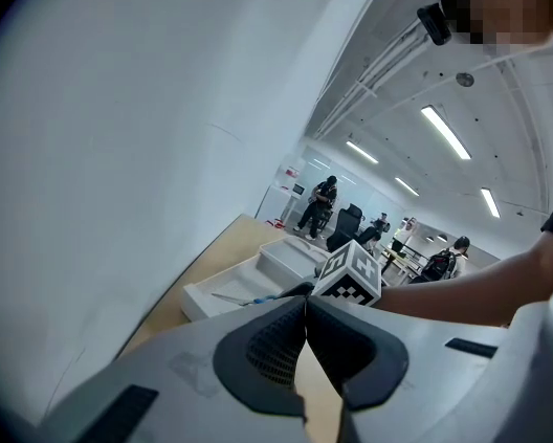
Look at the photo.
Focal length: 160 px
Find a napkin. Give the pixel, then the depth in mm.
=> not visible
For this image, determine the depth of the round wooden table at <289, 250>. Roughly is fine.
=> round wooden table not visible
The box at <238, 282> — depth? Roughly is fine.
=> roughly 360 millimetres
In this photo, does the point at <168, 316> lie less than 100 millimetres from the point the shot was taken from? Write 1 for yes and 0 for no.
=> 0
